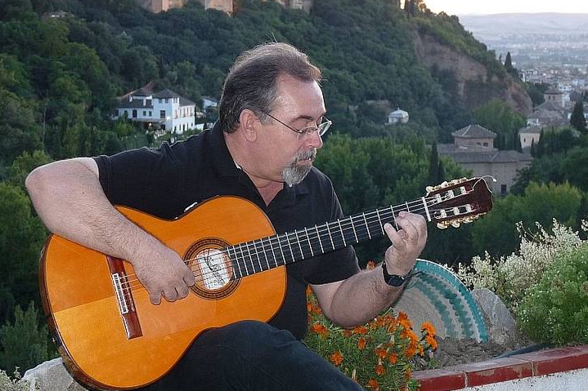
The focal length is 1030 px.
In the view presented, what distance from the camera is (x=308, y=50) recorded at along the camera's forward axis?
64626 millimetres

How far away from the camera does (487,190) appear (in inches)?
82.9

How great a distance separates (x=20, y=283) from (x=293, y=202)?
25515 mm

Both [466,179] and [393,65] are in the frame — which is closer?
[466,179]

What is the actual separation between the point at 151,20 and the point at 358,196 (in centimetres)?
2673

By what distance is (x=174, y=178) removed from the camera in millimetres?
2125

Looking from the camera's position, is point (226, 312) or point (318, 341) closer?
point (226, 312)

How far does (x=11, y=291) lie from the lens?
84.9ft

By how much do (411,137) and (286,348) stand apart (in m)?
49.5

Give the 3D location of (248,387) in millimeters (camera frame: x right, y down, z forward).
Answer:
(-81, 341, 1829)

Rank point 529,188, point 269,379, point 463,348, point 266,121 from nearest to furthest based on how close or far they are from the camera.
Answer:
point 269,379 < point 266,121 < point 463,348 < point 529,188

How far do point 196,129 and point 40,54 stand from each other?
8220 millimetres

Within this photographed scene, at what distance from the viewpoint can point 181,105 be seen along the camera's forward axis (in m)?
48.6

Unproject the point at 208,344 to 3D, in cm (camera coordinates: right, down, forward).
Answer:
(-16, 27, 190)

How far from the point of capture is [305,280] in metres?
2.24

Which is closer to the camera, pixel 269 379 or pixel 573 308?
pixel 269 379

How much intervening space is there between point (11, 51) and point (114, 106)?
5.50 metres

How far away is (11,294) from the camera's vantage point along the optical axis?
24.6m

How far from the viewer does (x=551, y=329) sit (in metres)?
2.94

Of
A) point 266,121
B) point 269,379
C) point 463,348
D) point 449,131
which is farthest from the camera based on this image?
point 449,131

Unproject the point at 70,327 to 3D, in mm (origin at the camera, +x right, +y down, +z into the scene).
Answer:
(-425, 252, 1968)

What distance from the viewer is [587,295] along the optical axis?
288 centimetres

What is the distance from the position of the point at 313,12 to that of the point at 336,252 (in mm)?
72744
